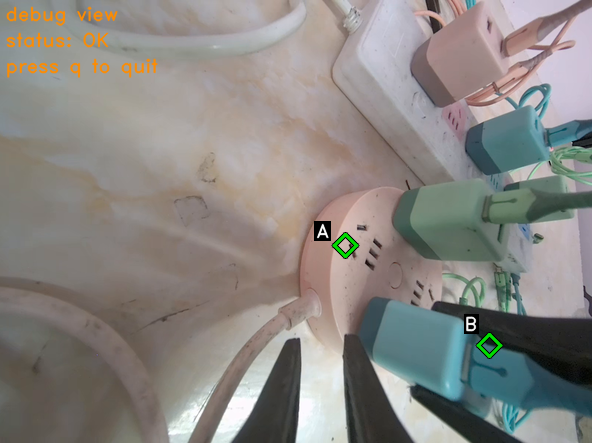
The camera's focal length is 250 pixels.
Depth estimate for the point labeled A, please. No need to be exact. 13 centimetres
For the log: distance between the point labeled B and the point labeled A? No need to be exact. 7 centimetres
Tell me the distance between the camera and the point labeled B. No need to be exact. 9 centimetres
